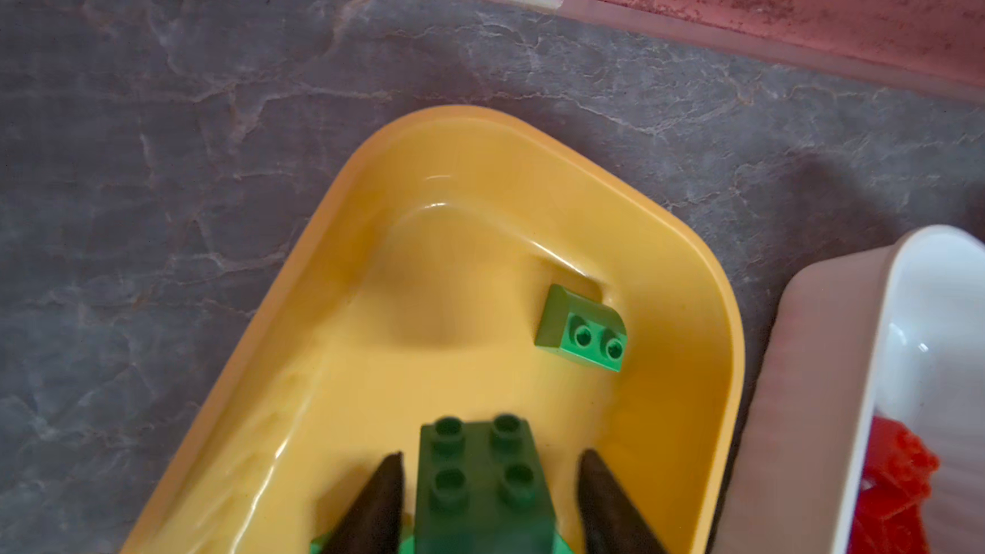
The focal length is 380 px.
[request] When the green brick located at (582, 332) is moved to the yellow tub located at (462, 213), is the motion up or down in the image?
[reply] up
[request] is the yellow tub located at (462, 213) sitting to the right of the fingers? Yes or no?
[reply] no
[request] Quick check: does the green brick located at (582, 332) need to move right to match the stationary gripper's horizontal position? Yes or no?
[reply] no
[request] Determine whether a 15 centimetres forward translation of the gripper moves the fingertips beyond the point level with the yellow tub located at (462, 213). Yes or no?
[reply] yes
